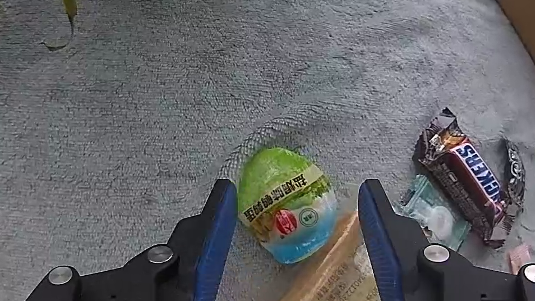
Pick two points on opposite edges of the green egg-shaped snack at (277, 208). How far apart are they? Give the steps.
Real span ≈ 3.6 cm
Endpoints: (250, 232), (321, 170)
Apparent span = sqrt((321 - 250)^2 + (232 - 170)^2) = 94 px
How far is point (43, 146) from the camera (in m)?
0.117
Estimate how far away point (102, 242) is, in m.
0.112
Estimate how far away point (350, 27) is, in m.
0.202
